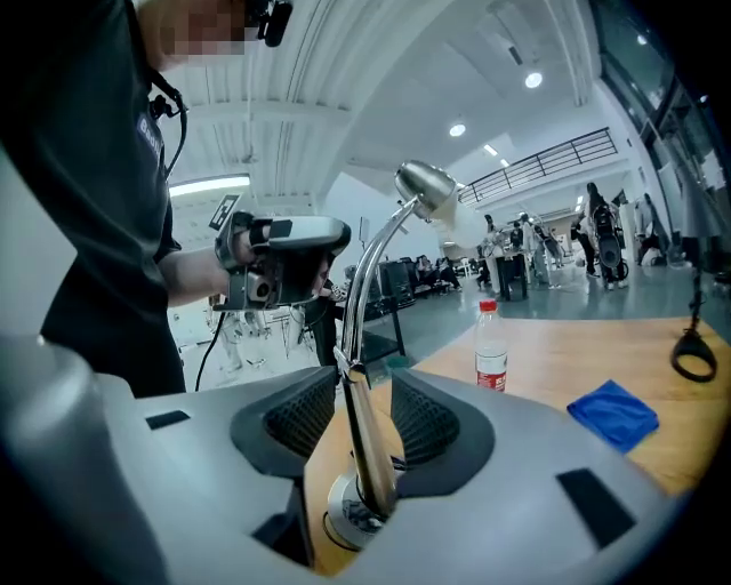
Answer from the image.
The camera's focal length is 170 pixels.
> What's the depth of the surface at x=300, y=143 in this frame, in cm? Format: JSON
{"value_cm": 173.1}
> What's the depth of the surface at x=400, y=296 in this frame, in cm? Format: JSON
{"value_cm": 374.2}
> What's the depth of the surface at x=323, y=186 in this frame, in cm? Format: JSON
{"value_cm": 257.3}
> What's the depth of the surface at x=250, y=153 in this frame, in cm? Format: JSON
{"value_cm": 135.4}
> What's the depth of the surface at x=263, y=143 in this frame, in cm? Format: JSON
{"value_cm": 153.0}
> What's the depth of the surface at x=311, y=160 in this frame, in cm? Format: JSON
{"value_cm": 213.1}
